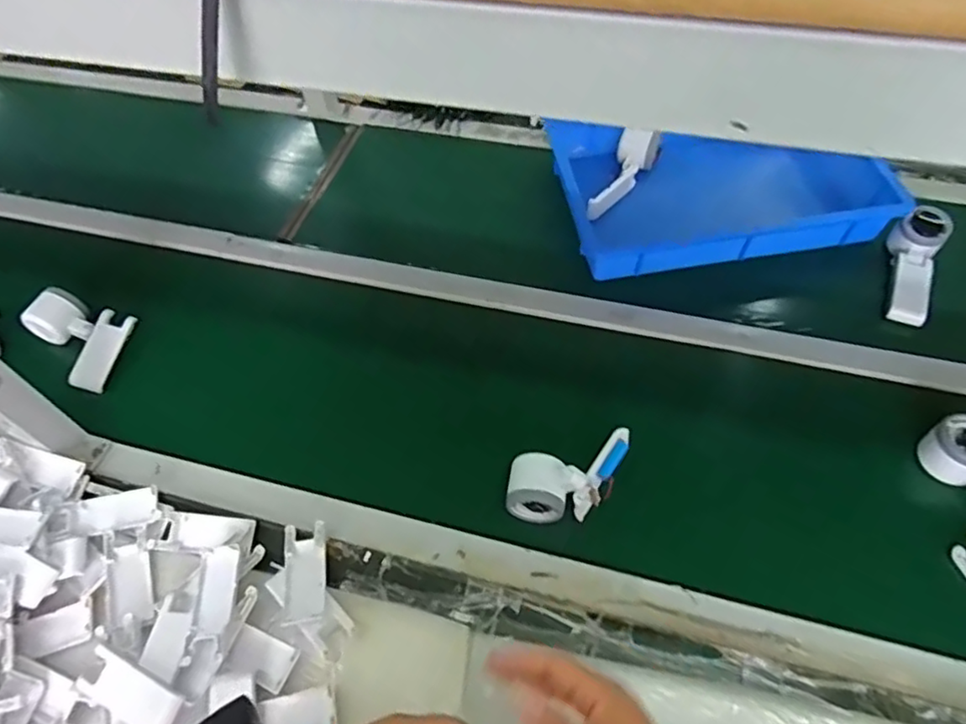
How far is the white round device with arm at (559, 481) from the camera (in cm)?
64.4
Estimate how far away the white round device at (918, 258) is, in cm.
79.9
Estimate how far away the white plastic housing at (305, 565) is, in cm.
61.3
